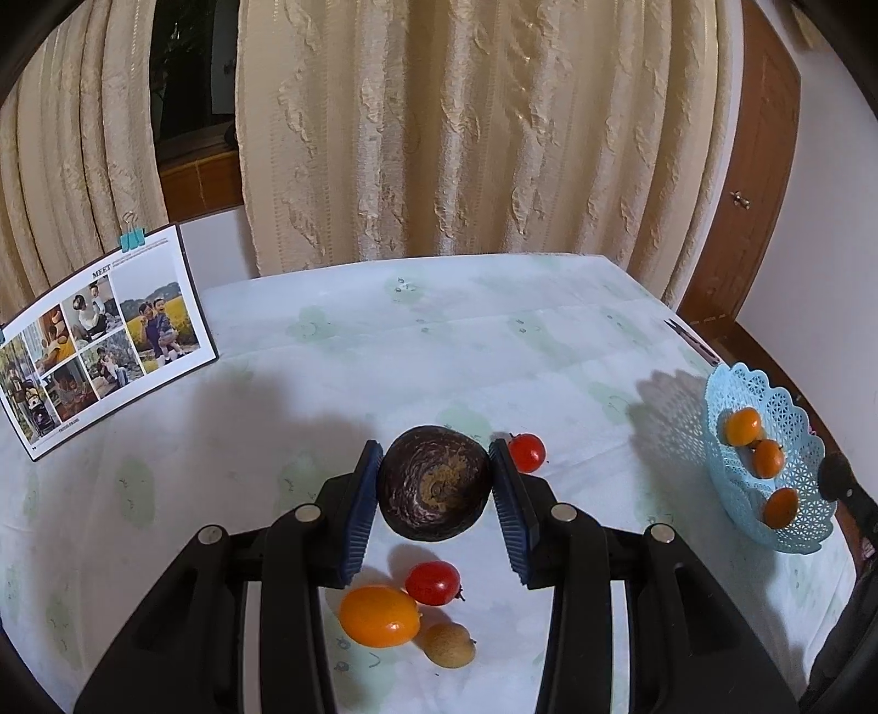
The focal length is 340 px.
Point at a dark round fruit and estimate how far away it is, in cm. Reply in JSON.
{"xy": [434, 477], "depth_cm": 10.7}
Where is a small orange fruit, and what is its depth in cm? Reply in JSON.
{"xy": [376, 615], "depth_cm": 12.6}
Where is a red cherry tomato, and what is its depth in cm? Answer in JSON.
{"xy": [434, 584], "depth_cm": 14.6}
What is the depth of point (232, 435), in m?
0.227
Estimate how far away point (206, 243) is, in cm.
53.3
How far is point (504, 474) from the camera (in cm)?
10.0
